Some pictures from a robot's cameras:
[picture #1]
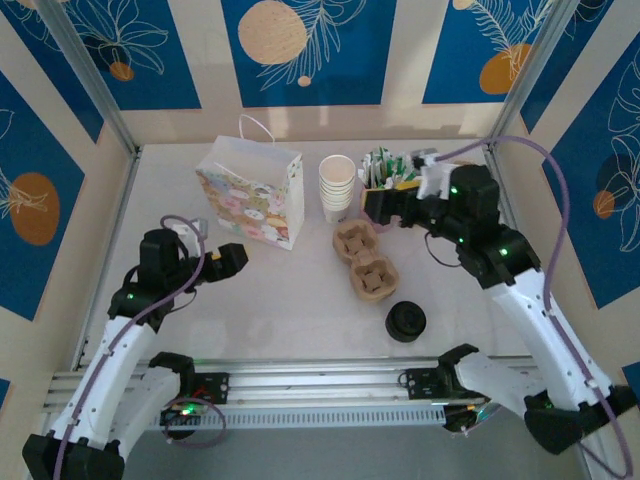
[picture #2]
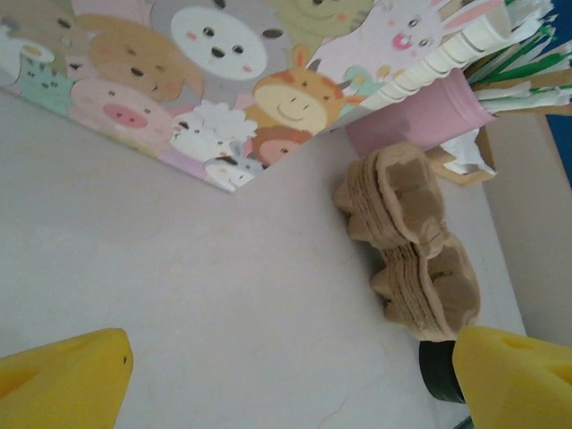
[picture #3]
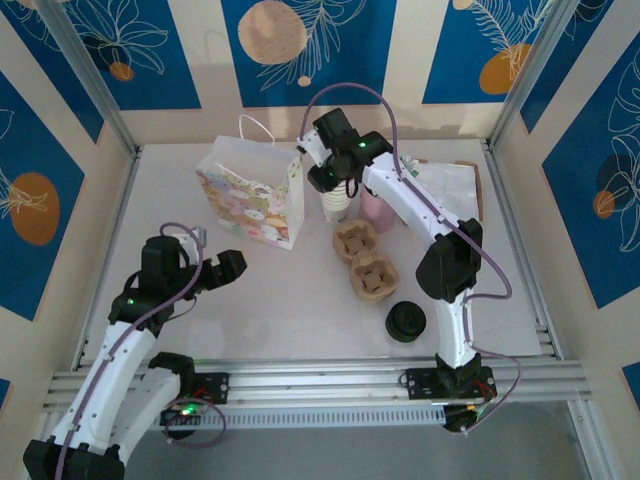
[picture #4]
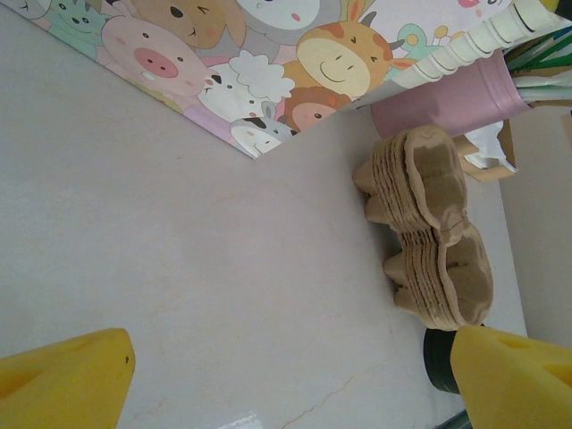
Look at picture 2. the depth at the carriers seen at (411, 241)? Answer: roughly 34.6 centimeters
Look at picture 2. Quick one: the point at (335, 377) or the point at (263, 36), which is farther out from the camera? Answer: the point at (335, 377)
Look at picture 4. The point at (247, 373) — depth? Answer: roughly 27.1 centimeters
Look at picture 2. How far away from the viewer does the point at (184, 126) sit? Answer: roughly 24.7 centimeters
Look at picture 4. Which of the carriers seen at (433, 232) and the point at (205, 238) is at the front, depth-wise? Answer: the point at (205, 238)
